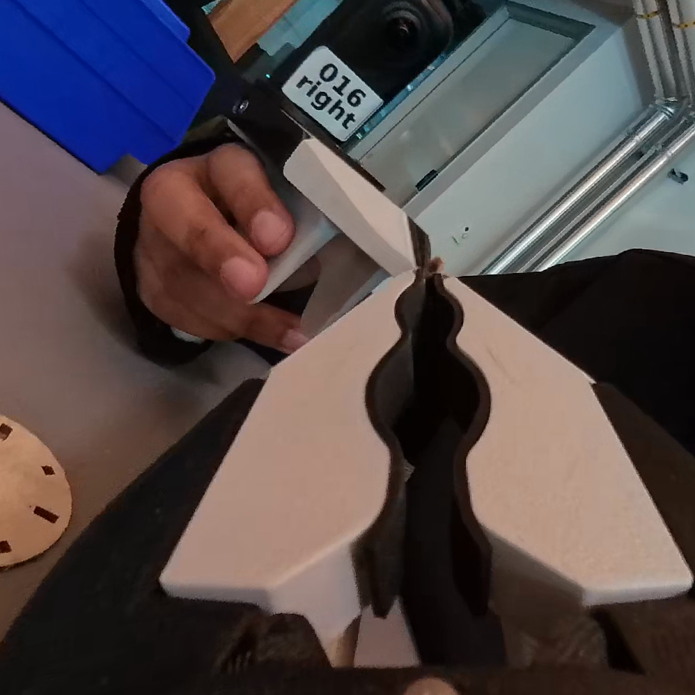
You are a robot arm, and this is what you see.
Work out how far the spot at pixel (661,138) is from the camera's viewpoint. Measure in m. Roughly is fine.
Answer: Roughly 2.95m.
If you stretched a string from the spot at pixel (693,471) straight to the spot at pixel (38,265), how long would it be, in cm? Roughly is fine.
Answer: Roughly 26cm.
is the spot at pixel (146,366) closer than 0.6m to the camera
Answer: Yes.
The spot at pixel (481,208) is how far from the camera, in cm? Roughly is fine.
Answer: Roughly 318cm.
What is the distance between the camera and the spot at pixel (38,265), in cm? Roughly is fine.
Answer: Roughly 26cm.
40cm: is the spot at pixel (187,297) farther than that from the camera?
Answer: No.
